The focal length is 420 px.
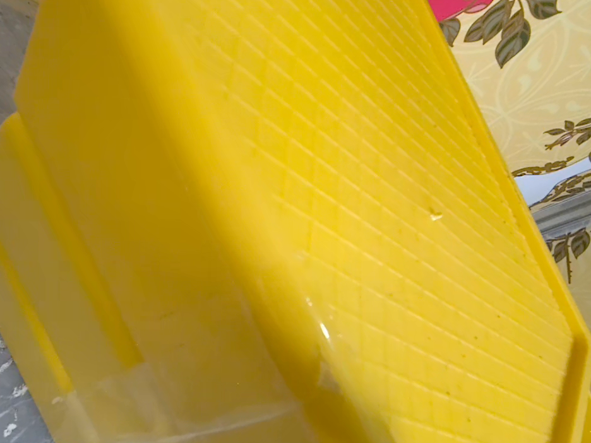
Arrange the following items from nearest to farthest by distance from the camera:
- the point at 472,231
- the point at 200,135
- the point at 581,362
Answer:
the point at 200,135 < the point at 472,231 < the point at 581,362

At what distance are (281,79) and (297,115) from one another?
0.01m

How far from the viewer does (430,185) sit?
0.541ft

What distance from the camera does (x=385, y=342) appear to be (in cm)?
11.4

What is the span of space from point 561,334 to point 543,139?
1.630 feet

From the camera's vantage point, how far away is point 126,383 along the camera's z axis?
0.448 ft

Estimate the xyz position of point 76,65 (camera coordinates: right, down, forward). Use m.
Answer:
(-0.054, -0.035, 0.101)

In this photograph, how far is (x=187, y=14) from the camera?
10.2cm

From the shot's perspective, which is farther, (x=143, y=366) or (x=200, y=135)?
(x=143, y=366)

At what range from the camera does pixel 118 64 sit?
92 mm

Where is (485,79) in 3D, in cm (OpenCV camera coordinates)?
(20.7, -14.5, 52.0)

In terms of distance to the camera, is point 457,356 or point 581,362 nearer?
point 457,356

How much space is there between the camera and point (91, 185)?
11.3 centimetres

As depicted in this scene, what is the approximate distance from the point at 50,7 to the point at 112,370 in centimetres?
10.6

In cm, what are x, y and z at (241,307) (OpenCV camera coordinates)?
(-1.2, 1.8, 9.1)

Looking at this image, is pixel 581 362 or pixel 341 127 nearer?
pixel 341 127

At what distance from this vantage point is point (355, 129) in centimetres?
13.9

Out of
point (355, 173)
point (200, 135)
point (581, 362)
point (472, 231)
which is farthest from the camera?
point (581, 362)

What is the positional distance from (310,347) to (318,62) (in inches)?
3.34

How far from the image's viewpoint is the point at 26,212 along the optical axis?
14.3cm

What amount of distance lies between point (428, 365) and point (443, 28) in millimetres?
401

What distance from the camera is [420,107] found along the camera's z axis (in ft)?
0.60

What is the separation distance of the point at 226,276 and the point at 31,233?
0.327 feet
